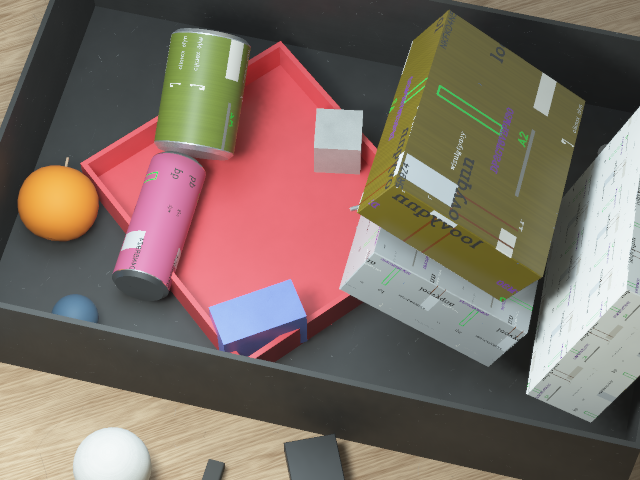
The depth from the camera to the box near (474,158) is 4.9 ft.
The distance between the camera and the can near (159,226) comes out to 5.3 ft.
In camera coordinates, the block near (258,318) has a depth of 5.2 ft.
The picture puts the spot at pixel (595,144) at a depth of 5.7 ft.
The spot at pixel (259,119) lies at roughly 5.7 ft from the camera.
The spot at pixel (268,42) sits 5.8 ft from the camera.
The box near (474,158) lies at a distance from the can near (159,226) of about 1.0 ft.
